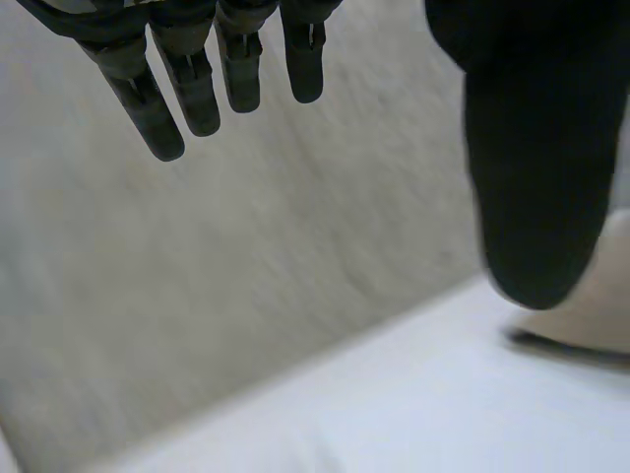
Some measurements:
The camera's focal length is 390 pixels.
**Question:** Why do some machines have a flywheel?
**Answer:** A flywheel stores rotational energy and helps keep the machine's speed steady.

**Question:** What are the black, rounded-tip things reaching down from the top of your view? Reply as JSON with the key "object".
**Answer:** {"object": "robot hand fingers"}

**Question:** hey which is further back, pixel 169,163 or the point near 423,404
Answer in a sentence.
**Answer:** In this photo, of pixel 169,163 and the point near 423,404, the more distant one is pixel 169,163.

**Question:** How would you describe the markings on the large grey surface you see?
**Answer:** It has a soft, mottled grey look with faint darker streaks.

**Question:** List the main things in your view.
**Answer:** black robot fingers, grey surface, white surface, beige object

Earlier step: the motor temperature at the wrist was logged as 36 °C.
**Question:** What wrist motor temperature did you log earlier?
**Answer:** 36 °C

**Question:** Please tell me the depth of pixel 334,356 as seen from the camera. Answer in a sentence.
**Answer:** The z-distance from the camera to pixel 334,356 is 68.2 centimetres.

